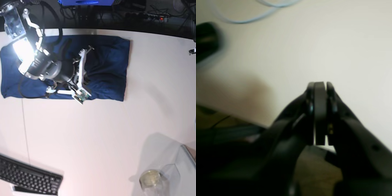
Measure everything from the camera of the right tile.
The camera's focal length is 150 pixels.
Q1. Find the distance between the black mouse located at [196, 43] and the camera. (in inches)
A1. Approximately 12.7in.

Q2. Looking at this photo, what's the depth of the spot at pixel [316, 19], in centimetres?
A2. Approximately 25.5cm.

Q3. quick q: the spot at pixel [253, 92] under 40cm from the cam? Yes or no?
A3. Yes.

